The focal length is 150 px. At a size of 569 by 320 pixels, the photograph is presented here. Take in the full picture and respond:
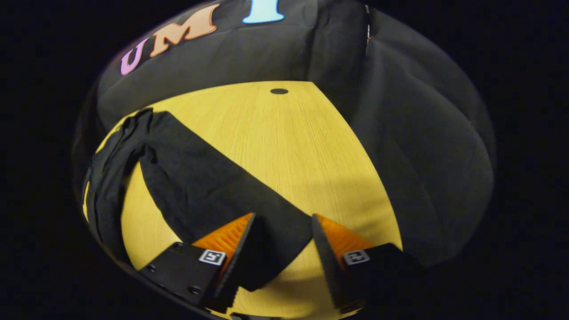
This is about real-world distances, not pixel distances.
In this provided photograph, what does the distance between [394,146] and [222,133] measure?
630 mm

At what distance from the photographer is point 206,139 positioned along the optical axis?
255 mm

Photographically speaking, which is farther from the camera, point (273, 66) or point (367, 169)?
point (273, 66)

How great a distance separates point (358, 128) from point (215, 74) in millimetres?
775

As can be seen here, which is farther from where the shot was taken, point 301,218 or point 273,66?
point 273,66

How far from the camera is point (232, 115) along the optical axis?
31.2 cm

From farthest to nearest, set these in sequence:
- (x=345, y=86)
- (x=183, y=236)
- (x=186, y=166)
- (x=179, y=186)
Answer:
(x=345, y=86) → (x=186, y=166) → (x=179, y=186) → (x=183, y=236)

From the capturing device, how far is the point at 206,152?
233 mm

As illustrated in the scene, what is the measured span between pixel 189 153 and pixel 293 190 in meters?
0.200

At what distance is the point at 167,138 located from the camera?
10.00 inches

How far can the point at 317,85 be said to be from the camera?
0.529 m

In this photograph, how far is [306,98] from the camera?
0.389m

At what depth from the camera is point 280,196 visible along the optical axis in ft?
0.625

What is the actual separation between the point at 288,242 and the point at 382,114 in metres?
0.676

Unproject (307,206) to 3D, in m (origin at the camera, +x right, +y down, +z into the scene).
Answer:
(0.034, 0.048, 0.184)

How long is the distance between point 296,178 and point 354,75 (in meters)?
0.679

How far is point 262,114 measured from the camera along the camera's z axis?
0.314 metres

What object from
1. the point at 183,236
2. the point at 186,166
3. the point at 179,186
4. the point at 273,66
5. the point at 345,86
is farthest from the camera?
the point at 345,86

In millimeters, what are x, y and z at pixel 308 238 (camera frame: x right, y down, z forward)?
(31, 86, 155)

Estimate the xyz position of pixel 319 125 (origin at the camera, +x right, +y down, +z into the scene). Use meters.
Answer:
(0.084, -0.121, 0.300)

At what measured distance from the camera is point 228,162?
0.728 ft

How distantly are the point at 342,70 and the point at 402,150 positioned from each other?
1.532ft

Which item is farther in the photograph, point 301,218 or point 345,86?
point 345,86
